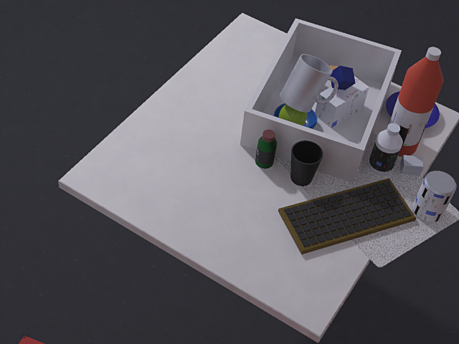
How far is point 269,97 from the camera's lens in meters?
1.97

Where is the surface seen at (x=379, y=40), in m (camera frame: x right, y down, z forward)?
(0.732, -0.644, 3.615)

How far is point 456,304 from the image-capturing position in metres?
2.66

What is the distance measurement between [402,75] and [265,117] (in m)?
1.86

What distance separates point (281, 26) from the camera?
362.9cm

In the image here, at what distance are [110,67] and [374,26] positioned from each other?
1.33 meters

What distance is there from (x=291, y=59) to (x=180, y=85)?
33.6cm

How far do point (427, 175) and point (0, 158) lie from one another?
1846 millimetres

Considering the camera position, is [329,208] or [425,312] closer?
[329,208]

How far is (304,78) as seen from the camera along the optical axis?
69.90 inches

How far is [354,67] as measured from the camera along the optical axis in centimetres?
205.6

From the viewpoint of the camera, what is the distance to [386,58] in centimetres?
199.5

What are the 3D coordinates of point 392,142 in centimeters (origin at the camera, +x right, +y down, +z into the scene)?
(38.9, -6.9, 176.3)

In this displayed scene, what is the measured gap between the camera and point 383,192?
1783 millimetres

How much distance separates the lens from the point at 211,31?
11.676ft

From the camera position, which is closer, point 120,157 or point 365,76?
point 120,157

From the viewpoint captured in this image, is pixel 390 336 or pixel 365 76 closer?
pixel 365 76
